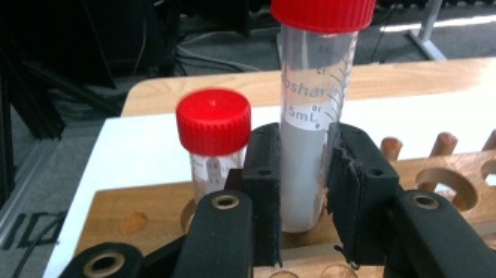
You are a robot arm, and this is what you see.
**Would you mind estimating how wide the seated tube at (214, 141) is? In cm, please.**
The span of the seated tube at (214, 141) from edge to edge is 1.7 cm.

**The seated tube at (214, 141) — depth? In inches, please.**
Seen from the camera, the seated tube at (214, 141) lies at a depth of 3.1 in.

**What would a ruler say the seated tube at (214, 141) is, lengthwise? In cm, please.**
The longest side of the seated tube at (214, 141) is approximately 2.3 cm.

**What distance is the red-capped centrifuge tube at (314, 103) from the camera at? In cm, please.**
Seen from the camera, the red-capped centrifuge tube at (314, 103) lies at a depth of 7.6 cm.

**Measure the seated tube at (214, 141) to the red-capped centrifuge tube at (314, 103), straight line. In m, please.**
The 3D distance between the seated tube at (214, 141) and the red-capped centrifuge tube at (314, 103) comes to 0.026 m.

